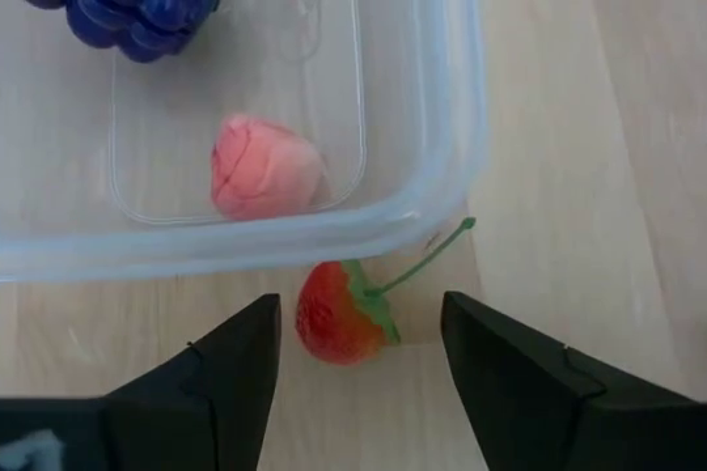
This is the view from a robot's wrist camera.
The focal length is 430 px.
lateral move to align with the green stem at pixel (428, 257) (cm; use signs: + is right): 2
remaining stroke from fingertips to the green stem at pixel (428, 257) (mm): 13
